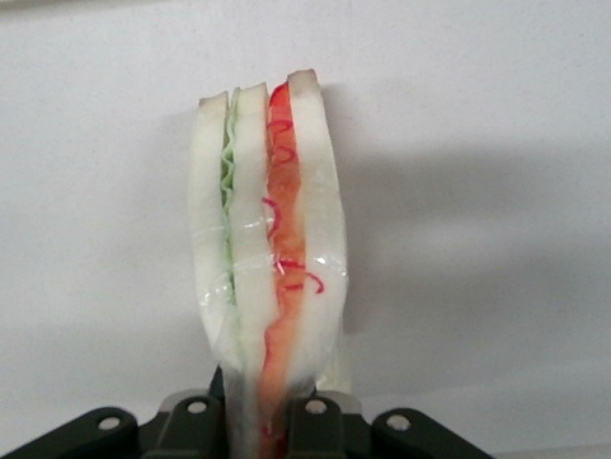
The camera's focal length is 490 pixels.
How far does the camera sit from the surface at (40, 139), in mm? 222 mm.
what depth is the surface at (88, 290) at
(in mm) 242 mm.
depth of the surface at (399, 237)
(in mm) 230 mm.
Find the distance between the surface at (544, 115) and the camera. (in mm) 213 mm.
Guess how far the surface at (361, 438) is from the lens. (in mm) 114 mm.
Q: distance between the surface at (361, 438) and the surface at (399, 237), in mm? 128 mm.
